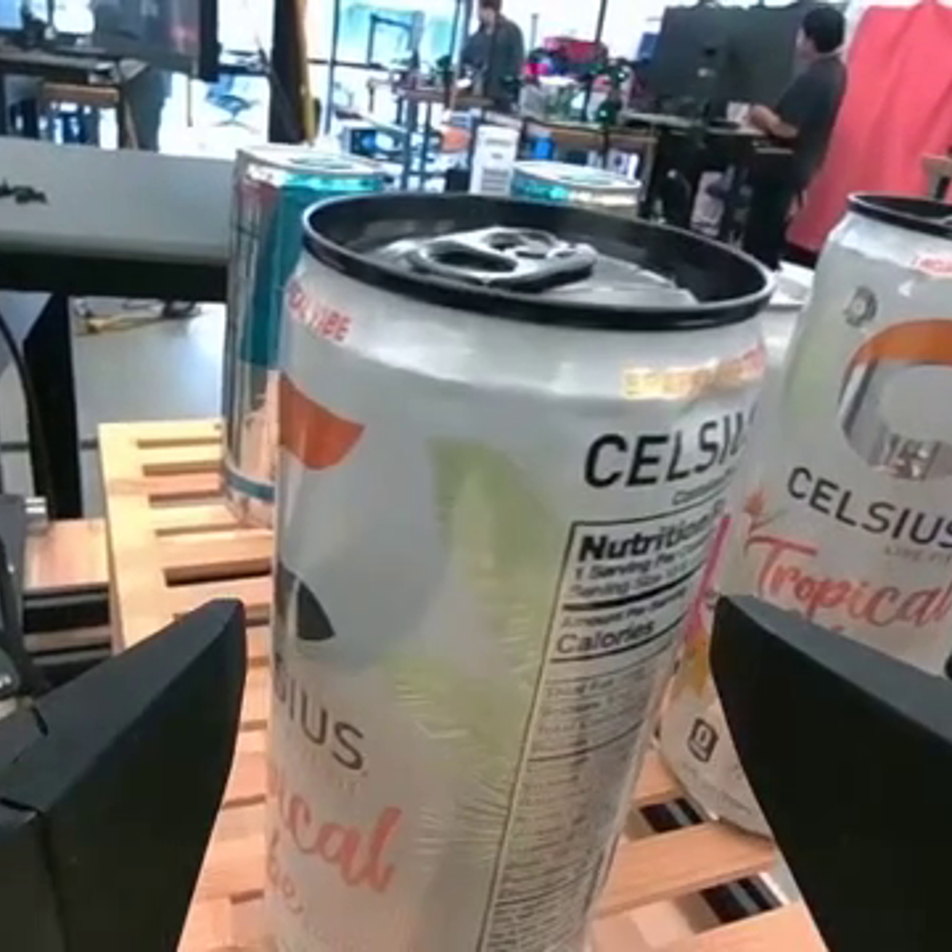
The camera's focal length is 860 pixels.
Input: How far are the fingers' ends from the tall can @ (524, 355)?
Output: 1.6 inches
